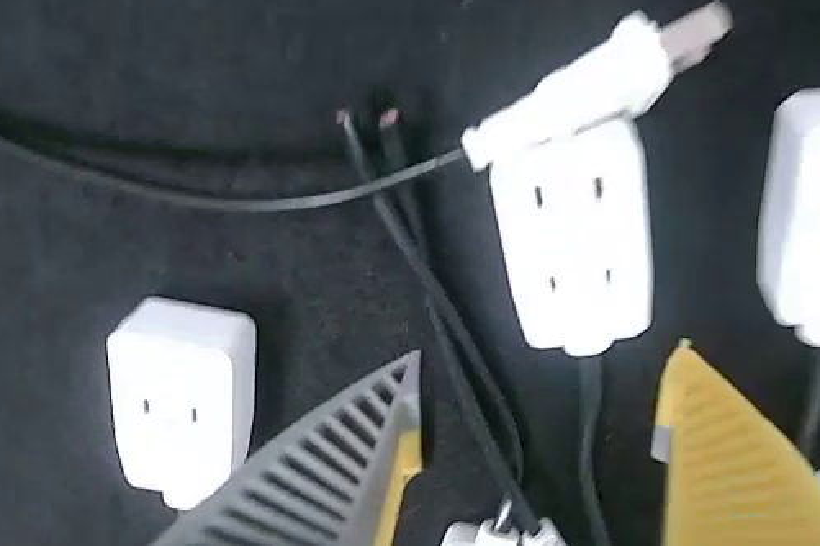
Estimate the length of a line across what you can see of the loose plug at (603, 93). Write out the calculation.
True size ≈ 1.4 cm
Edges: (578, 58), (620, 116)
Size in the image = √((620 - 578)² + (116 - 58)²) = 72 px
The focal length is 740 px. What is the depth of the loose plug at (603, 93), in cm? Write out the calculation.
Depth = focal length · true size / size in the image = 740 · 1.4 / 72 = 14.4 cm
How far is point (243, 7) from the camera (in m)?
0.147
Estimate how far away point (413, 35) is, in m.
0.149
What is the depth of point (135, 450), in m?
0.182
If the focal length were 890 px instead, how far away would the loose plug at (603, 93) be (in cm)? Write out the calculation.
Depth = focal length · true size / size in the image = 890 · 1.4 / 72 = 17.3 cm
